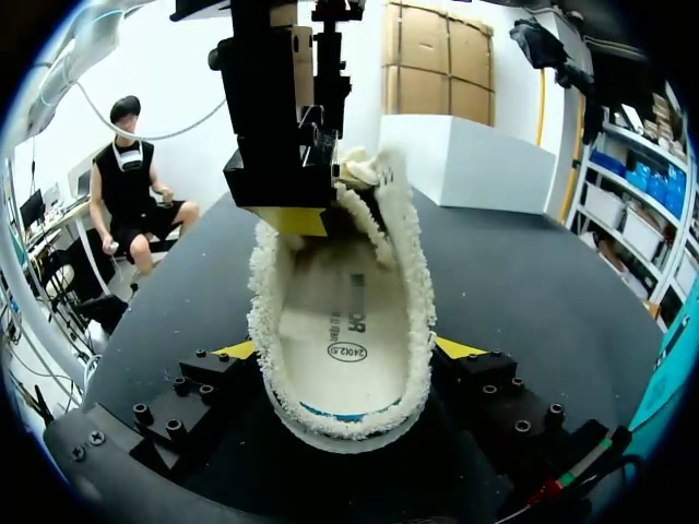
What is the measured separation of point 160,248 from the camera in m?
1.603

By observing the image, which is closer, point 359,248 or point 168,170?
point 359,248

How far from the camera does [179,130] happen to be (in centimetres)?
113.6

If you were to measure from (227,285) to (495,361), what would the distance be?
0.601 ft

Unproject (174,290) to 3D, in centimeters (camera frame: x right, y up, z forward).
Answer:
(-15.1, -2.8, 15.6)

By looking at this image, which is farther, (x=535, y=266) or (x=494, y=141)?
(x=494, y=141)

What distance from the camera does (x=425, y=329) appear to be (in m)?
0.080

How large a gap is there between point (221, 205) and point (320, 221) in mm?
319

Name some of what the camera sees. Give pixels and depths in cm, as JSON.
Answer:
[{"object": "white insole", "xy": [340, 317], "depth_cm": 11.4}]

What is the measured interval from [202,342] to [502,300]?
0.226 metres

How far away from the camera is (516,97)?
925 mm

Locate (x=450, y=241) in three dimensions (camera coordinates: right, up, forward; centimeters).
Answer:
(11.3, 1.8, 23.9)

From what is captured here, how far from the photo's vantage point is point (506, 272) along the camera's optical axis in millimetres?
192

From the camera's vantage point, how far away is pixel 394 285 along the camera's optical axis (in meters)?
0.136

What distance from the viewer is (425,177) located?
36.4 centimetres

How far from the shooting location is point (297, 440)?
79mm

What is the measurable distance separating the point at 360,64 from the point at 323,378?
1.611 meters

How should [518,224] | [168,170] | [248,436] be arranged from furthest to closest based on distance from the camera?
1. [168,170]
2. [518,224]
3. [248,436]
